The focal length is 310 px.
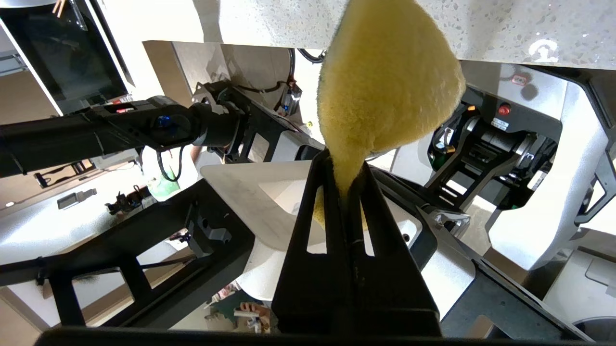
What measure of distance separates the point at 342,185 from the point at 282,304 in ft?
0.150

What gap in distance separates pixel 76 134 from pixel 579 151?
992 millimetres

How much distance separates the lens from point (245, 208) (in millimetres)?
282

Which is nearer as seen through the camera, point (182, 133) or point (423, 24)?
point (423, 24)

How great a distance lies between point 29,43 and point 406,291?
1418 millimetres

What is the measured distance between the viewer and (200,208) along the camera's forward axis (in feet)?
0.926

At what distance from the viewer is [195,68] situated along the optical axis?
275.4 cm

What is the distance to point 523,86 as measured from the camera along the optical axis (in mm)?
744

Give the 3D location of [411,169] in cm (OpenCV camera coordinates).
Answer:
(38.4, -1.3, 116.2)

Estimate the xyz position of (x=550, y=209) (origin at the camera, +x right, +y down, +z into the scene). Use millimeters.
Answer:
(647, 99, 819)

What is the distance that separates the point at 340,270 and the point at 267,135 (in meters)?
0.519

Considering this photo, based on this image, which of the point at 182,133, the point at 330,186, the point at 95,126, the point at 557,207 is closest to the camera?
the point at 330,186

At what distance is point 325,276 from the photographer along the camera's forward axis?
78 millimetres

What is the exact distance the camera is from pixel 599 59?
181 millimetres

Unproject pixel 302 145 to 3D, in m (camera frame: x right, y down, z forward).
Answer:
(-0.010, -0.046, 0.516)

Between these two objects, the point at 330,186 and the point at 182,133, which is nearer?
the point at 330,186

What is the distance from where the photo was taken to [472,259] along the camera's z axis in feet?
1.218

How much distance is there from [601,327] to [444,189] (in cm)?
52.6

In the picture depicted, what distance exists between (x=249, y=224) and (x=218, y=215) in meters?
0.030

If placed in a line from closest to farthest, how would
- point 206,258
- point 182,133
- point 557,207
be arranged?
point 206,258 → point 182,133 → point 557,207

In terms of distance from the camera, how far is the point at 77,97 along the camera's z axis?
3.907 ft

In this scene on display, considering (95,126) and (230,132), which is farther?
(230,132)

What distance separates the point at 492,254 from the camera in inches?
39.99
